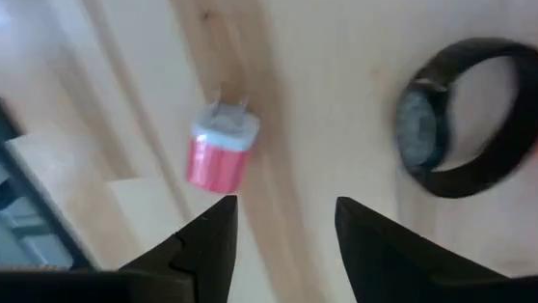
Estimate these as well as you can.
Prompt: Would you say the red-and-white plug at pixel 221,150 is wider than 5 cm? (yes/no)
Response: No

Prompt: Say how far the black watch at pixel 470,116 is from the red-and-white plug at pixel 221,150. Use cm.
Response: 11.5

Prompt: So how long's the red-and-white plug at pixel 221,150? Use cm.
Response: 4.5

